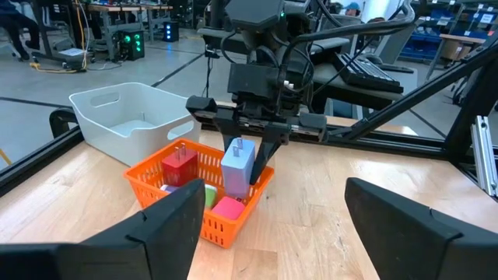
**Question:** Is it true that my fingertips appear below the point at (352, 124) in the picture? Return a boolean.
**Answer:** true

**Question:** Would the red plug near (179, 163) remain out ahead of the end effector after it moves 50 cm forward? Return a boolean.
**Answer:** false

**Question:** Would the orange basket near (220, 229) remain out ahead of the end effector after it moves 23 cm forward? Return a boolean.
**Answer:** false

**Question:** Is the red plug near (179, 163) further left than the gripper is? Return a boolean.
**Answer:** true

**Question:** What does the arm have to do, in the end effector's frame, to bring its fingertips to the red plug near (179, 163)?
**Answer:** 10.3 cm to the left, 8.0 cm down, 19.7 cm forward

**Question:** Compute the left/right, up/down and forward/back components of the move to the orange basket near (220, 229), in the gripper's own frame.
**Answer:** 4.3 cm to the left, 12.0 cm down, 12.1 cm forward

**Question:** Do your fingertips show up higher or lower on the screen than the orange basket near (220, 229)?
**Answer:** higher

